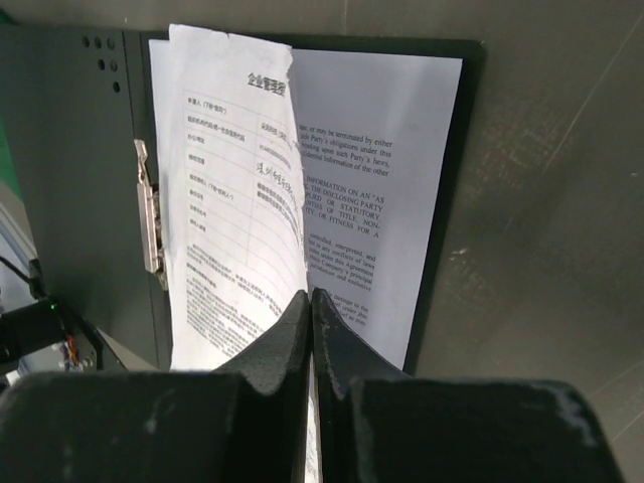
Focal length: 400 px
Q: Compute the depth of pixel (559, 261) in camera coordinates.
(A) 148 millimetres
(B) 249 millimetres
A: A
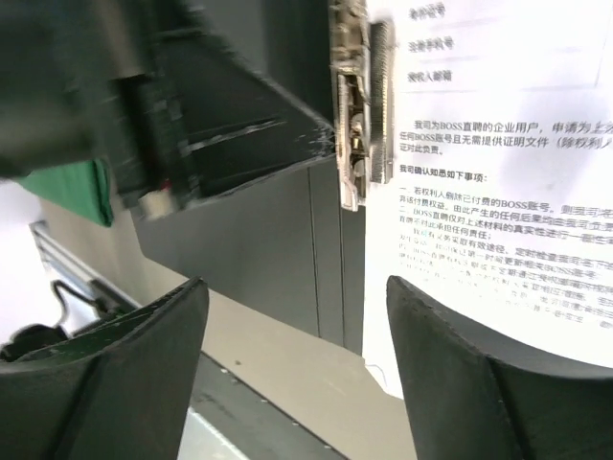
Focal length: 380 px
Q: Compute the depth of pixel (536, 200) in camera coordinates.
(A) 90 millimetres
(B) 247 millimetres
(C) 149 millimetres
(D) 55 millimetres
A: C
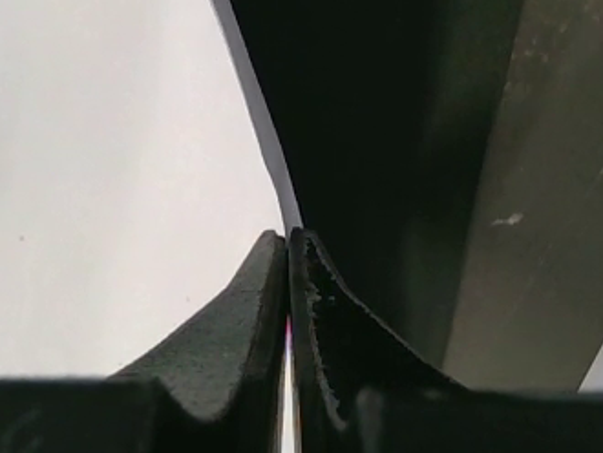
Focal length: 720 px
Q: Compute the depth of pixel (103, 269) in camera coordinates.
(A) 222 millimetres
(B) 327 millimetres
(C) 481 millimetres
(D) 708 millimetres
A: A
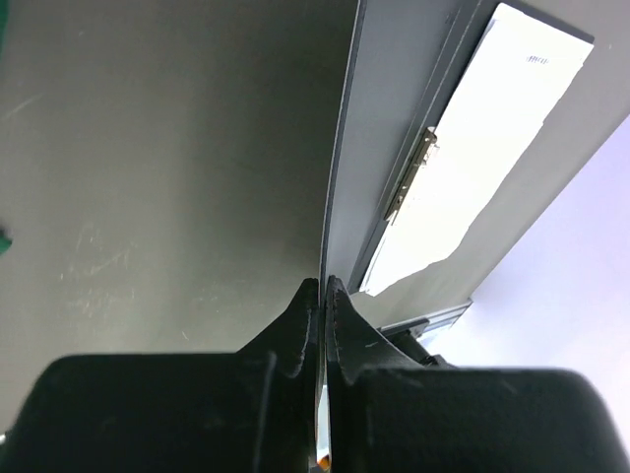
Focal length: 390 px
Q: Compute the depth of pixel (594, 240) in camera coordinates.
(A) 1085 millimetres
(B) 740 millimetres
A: B
